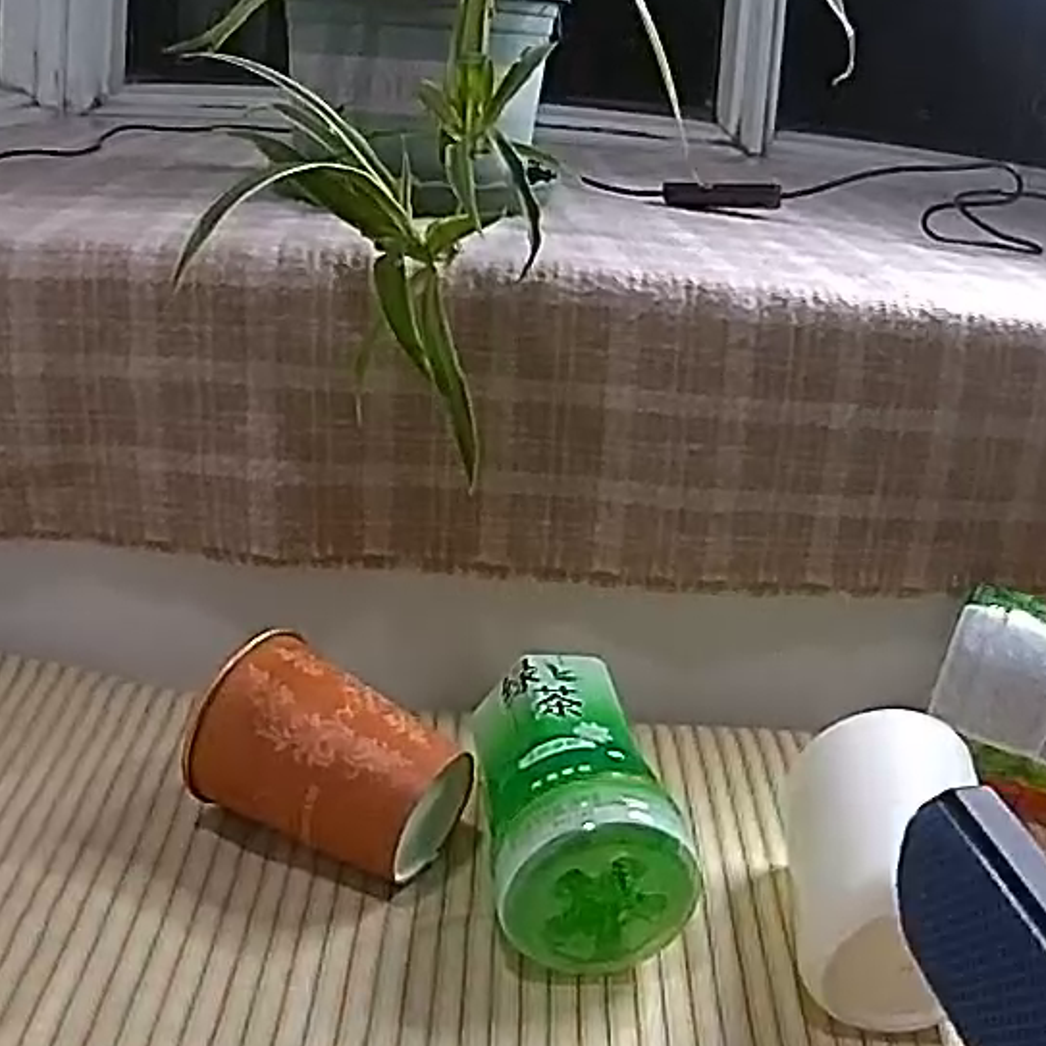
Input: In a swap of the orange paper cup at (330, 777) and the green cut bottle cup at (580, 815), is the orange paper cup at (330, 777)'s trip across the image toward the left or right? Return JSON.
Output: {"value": "right"}
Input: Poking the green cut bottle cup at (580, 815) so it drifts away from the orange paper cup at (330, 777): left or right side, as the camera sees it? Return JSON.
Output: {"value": "left"}
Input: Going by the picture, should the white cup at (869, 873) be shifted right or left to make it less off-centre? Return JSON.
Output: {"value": "left"}
